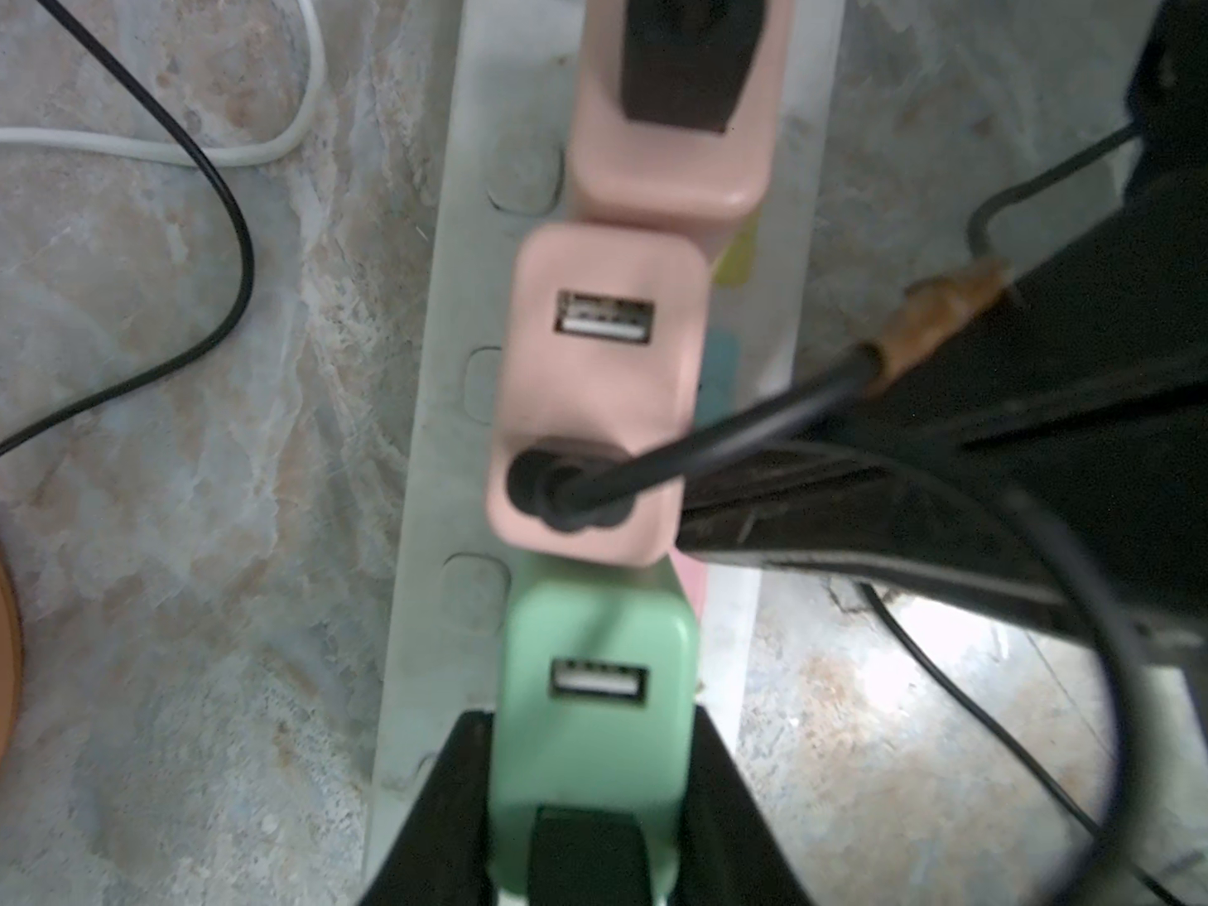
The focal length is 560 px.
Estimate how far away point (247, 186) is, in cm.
15.0
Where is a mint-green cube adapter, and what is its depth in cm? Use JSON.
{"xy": [593, 728], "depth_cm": 6.9}
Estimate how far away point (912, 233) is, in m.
0.137
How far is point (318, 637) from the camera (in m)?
0.154
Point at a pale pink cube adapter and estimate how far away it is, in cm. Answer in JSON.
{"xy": [599, 379], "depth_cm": 7.1}
